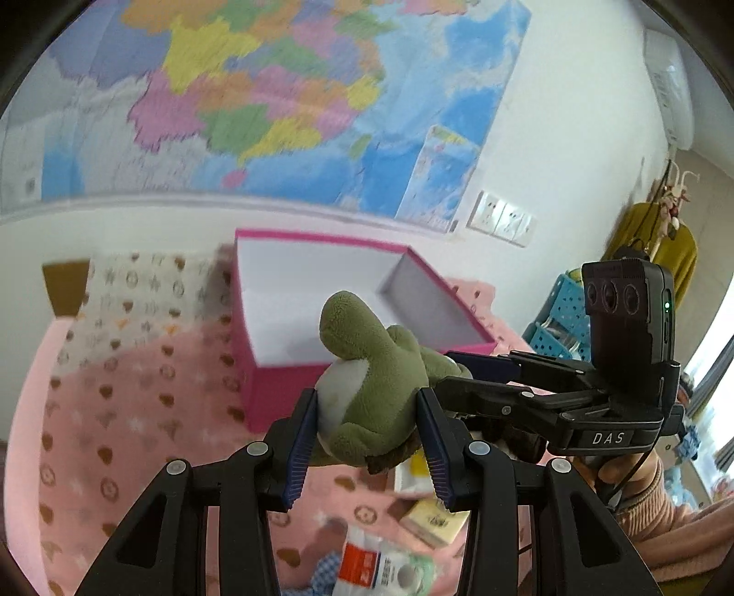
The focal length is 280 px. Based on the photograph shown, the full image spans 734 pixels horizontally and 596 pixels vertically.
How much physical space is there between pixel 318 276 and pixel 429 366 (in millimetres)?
328

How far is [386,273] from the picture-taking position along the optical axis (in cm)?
50.1

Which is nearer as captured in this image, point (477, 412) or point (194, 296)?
point (477, 412)

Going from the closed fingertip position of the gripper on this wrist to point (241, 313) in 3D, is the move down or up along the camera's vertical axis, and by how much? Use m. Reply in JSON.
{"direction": "up", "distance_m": 0.042}

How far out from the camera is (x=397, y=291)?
510 mm

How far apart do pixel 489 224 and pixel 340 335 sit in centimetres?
57.5

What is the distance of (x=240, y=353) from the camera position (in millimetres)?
260

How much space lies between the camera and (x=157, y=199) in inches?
11.30

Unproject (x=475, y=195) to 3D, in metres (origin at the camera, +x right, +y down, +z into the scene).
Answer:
(0.214, -0.253, 0.499)

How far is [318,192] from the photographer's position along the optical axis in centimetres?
38.9

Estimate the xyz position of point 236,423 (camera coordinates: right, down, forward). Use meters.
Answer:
(-0.132, 0.102, 0.250)

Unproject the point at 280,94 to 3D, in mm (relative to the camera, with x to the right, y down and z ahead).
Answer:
(-115, -298, 269)

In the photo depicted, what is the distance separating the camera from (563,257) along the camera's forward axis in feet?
2.562

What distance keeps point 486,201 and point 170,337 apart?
2.001 feet

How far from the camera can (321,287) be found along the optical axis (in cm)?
46.2

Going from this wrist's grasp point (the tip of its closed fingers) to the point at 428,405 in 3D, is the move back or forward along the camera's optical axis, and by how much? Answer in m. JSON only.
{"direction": "back", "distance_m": 0.025}

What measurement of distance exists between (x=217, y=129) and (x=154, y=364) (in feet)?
1.000

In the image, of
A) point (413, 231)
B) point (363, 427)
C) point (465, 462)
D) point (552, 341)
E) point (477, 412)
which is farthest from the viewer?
point (552, 341)

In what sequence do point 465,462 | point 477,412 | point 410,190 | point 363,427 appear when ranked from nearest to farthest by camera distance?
point 465,462, point 363,427, point 477,412, point 410,190

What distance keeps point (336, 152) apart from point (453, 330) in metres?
0.311

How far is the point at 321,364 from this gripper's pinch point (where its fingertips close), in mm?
90

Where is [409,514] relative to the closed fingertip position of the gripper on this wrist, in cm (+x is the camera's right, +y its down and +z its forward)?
(3.8, 13.8, 7.9)

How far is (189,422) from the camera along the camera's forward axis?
8.94 inches

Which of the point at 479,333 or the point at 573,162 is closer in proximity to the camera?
the point at 479,333

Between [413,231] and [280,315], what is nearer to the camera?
[280,315]

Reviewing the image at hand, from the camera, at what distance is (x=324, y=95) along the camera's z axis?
11.49 inches

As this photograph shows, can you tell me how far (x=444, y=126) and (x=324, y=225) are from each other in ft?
0.886
